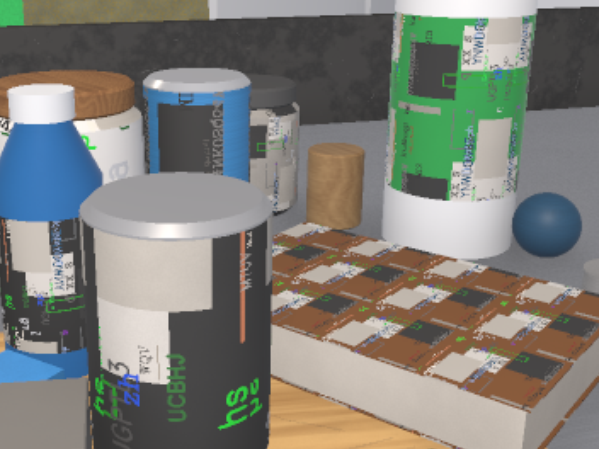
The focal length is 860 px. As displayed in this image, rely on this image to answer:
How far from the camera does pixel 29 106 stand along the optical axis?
0.37 meters

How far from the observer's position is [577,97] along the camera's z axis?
1.06 metres

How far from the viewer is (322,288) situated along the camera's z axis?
447 mm

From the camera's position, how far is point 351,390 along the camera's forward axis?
392mm

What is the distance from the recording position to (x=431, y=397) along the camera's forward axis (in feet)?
1.21

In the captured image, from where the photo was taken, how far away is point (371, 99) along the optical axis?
96.6 centimetres

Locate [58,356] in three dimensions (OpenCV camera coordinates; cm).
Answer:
(-11.5, 6.3, 40.0)

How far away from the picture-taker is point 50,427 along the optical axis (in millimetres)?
281

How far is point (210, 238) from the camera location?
0.29 metres

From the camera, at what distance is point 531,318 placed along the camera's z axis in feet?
1.38
